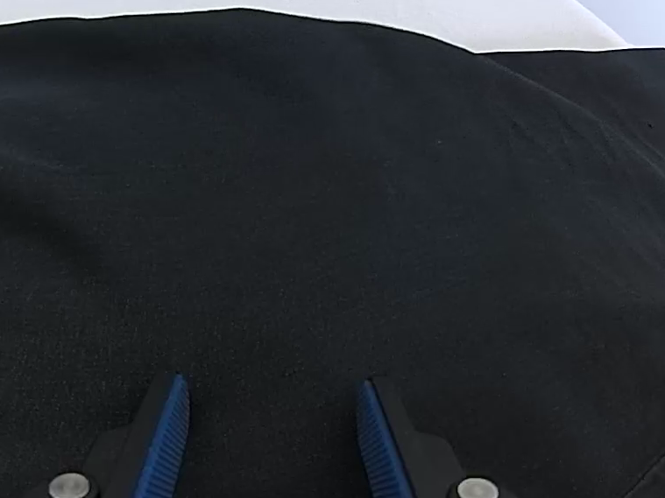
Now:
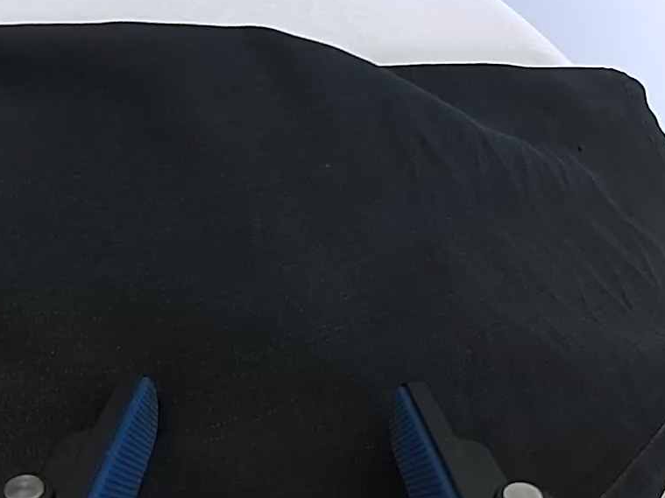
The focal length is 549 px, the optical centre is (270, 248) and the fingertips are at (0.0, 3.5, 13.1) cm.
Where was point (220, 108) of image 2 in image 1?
[347, 97]
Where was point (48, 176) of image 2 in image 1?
[206, 159]
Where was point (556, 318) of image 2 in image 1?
[650, 277]
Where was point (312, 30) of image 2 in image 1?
[406, 23]
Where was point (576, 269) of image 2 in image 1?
[662, 234]
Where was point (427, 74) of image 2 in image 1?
[510, 60]
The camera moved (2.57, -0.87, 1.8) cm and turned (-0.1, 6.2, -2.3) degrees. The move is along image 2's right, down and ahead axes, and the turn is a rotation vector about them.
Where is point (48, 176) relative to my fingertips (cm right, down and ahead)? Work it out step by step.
In image 1: (206, 159)
Lens distortion: too large to triangulate
Estimated depth ≈ 14.1 cm
Right of the camera ≈ -6.1 cm
Down from the camera ≈ -2.0 cm
Offset = (right, down, depth) − fingertips = (-6.1, -2.0, 14.1) − (0.0, 3.5, 13.1) = (-6.1, -5.5, 1.0) cm
Between the fingers? no
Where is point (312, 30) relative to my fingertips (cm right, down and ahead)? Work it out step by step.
In image 1: (406, 23)
Lens distortion: too large to triangulate
Estimated depth ≈ 26.2 cm
Right of the camera ≈ 2.1 cm
Down from the camera ≈ -11.1 cm
Offset = (right, down, depth) − fingertips = (2.1, -11.1, 26.2) − (0.0, 3.5, 13.1) = (2.1, -14.6, 13.1) cm
Between the fingers? no
